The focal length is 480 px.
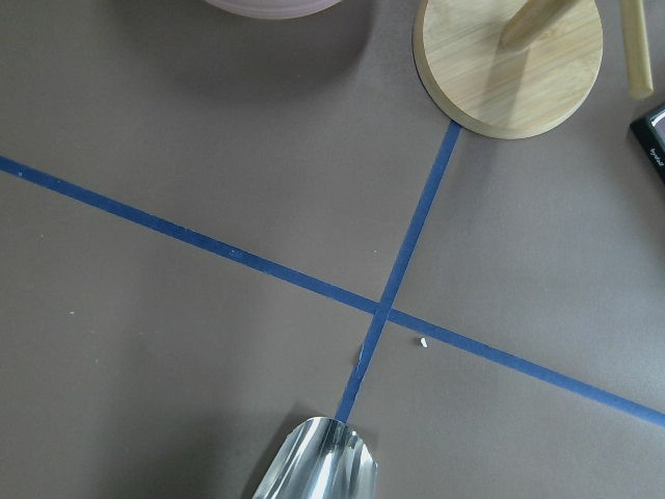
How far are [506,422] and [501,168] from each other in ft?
0.65

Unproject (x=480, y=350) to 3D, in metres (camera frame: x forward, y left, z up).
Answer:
(0.374, -0.114, -0.080)

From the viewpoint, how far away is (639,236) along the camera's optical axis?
386 millimetres

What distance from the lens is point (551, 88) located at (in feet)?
1.22

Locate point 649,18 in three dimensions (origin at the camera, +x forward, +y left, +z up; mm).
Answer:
(392, -260, 189)

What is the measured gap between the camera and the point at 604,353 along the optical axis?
38.2 centimetres

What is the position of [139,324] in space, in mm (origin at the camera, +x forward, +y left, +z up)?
(356, 144, -57)

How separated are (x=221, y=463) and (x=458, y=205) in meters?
0.27

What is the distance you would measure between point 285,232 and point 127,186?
0.399ft

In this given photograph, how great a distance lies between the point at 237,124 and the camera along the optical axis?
364 millimetres

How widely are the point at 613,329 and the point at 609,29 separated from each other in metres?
0.24

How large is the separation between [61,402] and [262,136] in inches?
9.65

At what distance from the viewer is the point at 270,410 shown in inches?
14.22

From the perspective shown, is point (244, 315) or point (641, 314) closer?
point (244, 315)

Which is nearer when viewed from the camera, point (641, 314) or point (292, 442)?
point (292, 442)

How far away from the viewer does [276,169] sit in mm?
366

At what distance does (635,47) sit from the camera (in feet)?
0.73

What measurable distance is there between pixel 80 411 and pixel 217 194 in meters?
0.19

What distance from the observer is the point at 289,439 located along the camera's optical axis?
346 mm

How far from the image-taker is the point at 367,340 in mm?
368

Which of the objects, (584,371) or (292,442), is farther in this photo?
(584,371)
